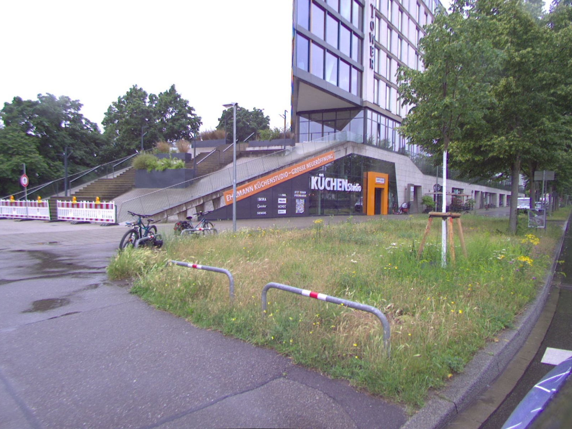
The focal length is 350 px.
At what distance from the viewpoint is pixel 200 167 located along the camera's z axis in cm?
2552

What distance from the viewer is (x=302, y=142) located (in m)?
32.0

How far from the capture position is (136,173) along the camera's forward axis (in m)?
23.0

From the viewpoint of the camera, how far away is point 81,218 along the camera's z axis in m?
17.2

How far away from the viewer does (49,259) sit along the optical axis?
7478mm

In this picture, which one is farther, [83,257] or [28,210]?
[28,210]

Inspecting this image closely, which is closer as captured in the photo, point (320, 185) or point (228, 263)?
point (228, 263)

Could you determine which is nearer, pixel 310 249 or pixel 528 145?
pixel 310 249

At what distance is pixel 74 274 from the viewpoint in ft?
20.1

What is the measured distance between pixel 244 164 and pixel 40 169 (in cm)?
2285

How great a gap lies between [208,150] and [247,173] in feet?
37.8

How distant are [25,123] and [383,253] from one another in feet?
136

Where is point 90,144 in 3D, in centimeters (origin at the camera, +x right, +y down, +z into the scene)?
(-2514, -864, 4387)

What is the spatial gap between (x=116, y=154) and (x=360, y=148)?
3391 cm

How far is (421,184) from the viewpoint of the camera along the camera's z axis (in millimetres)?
47147

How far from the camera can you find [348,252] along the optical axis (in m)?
8.60

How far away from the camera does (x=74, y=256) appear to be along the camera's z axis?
781cm

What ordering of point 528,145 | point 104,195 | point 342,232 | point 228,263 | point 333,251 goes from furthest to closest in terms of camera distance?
point 104,195
point 528,145
point 342,232
point 333,251
point 228,263

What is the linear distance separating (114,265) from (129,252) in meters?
0.43

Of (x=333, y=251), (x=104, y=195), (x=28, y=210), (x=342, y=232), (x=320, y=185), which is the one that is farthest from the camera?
(x=320, y=185)

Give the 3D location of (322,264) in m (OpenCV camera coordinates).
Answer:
(0.67, 0.89, 6.73)

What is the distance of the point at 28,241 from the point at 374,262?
996cm

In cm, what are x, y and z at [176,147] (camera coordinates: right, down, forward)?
(-908, -536, 2886)
